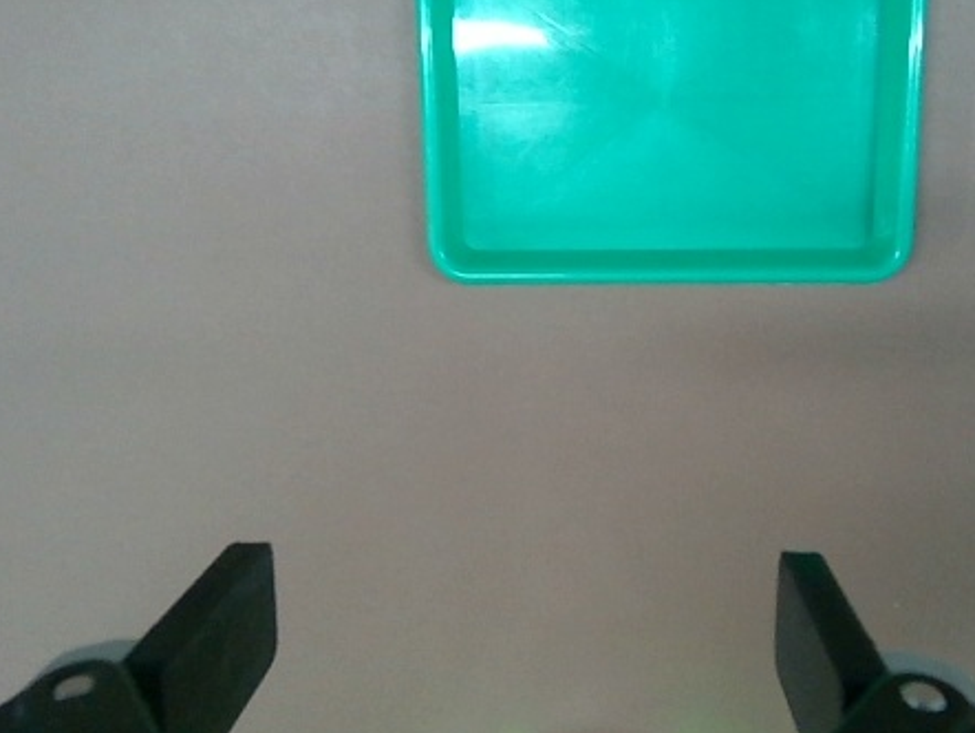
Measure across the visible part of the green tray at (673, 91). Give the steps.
True size: about 33.5 cm
Edge pixels: (424, 90), (918, 90)
Size in the image = 918 - 424 = 494 px
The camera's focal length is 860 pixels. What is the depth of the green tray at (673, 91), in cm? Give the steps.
Distance = focal length * true size / size in the image = 860 * 33.5 / 494 = 58.3 cm
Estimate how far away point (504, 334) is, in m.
0.644
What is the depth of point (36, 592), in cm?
70.9
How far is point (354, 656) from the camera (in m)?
0.707
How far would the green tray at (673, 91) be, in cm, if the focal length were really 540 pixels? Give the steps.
Distance = focal length * true size / size in the image = 540 * 33.5 / 494 = 36.6 cm
